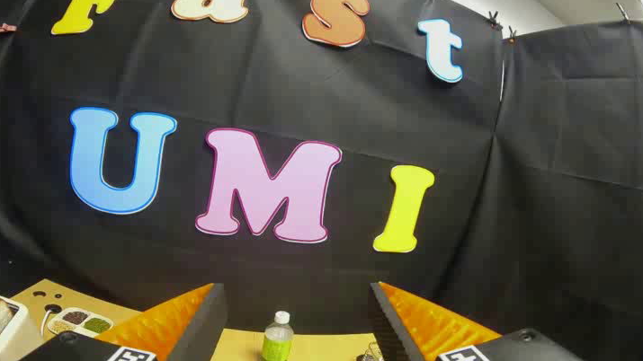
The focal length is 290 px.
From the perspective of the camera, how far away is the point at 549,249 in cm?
50.7

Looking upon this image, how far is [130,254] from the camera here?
0.502 metres

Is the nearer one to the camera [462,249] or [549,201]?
[549,201]

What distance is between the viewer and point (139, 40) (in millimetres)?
459

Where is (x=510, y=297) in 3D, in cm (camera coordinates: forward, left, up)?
(56.0, -46.9, -33.2)

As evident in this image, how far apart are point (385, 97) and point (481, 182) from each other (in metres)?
0.362

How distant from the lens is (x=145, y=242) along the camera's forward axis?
0.508m

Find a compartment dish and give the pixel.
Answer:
[83, 324]

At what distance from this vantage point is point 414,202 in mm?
629

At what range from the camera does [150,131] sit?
19.09 inches

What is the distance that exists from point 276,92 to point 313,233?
32.5 centimetres

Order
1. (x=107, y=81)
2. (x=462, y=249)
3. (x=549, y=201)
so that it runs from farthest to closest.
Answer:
(x=462, y=249), (x=549, y=201), (x=107, y=81)

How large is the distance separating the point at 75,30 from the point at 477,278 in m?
1.208

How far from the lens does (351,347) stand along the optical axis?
44.0 centimetres

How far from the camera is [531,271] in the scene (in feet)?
1.762

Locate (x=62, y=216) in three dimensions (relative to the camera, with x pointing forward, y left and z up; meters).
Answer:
(0.448, 0.555, -0.097)

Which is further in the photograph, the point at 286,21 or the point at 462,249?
the point at 462,249

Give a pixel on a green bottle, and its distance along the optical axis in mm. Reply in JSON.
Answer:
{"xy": [277, 344], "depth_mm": 354}

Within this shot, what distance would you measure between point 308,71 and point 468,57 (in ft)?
1.440
